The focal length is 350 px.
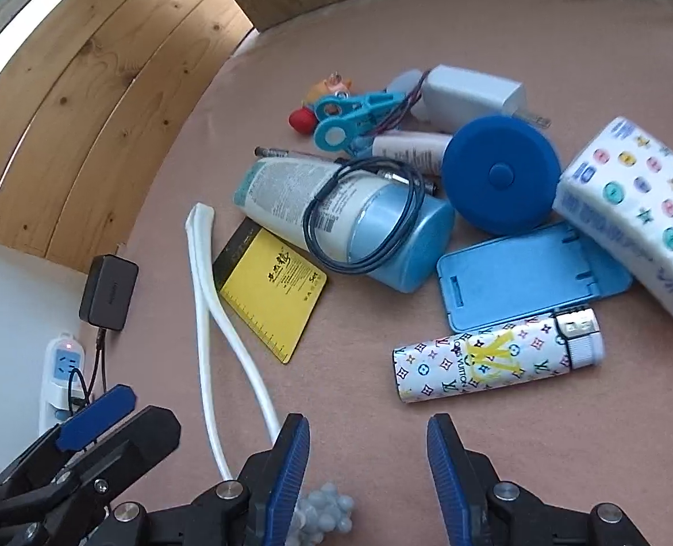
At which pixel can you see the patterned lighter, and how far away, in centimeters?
[496, 359], 11.4 centimeters

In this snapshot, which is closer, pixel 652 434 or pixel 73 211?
pixel 652 434

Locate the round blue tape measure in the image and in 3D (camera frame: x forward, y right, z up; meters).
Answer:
[503, 175], at (0.122, 0.062, 0.040)

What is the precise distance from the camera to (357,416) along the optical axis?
146mm

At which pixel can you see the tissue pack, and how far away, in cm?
[657,221], 7.7 cm

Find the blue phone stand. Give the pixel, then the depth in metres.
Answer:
[526, 278], 0.122 metres

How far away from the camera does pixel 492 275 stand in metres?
0.13

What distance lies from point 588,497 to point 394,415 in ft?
0.29

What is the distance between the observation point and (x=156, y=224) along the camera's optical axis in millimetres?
311

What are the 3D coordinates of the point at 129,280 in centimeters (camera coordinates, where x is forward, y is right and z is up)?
(28.9, -19.2, 0.0)

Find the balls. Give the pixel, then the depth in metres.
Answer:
(325, 512), 0.121 metres

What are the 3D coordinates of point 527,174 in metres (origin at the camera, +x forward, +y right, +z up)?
(0.117, 0.070, 0.040)

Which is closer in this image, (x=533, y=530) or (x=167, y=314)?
(x=533, y=530)

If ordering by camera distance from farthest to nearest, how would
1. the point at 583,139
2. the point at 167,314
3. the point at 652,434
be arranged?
the point at 167,314 > the point at 583,139 > the point at 652,434

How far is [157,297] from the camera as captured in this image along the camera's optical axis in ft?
0.87

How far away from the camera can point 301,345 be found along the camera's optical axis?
17.4 centimetres

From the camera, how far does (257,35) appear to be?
386 mm

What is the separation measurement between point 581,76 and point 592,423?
18.3 centimetres

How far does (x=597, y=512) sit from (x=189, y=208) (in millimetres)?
316

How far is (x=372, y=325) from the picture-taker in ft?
0.52

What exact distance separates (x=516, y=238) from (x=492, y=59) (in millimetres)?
134

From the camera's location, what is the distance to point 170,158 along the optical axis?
35.2 cm
